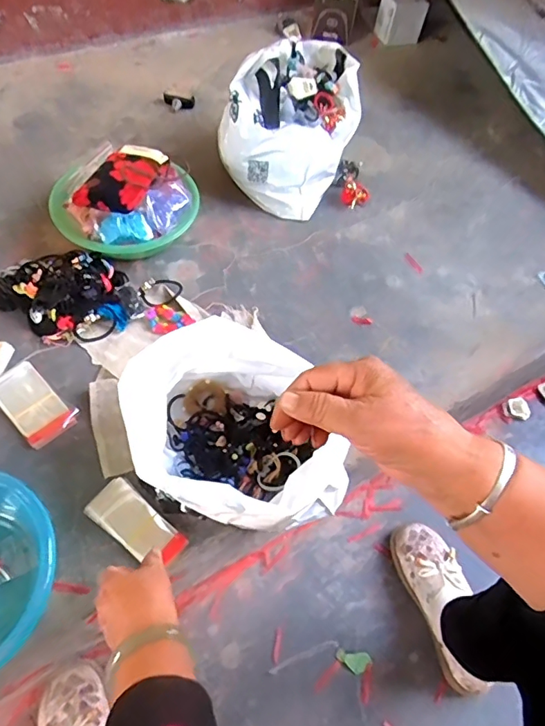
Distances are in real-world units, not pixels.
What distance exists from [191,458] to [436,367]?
0.408m

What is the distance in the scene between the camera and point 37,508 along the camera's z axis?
0.537 meters

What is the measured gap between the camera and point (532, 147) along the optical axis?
3.597 feet

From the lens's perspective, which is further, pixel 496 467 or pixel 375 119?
pixel 375 119

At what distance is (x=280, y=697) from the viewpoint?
0.680m

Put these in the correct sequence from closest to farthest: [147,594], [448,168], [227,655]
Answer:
[147,594] → [227,655] → [448,168]

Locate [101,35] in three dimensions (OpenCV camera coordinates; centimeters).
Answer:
(-42.9, -82.2, 120.6)

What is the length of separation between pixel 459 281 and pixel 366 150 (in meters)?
0.389

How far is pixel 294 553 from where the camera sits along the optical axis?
778 millimetres

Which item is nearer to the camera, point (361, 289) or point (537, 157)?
point (361, 289)

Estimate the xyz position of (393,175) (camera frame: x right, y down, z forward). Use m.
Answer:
(0.264, -0.407, 1.046)

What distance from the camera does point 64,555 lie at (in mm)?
578

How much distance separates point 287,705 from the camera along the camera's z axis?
2.218 feet

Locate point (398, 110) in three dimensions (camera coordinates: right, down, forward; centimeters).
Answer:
(32.5, -64.8, 123.7)

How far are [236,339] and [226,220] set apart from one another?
40.5cm

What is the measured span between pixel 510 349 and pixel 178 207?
608mm

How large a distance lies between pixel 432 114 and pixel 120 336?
104.3 cm

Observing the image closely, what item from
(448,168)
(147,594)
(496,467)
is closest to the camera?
(496,467)

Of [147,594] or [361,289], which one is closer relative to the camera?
[147,594]

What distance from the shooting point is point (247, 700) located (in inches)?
26.71

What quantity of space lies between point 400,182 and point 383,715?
3.154ft

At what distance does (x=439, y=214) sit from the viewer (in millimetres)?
998

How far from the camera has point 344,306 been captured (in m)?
0.820
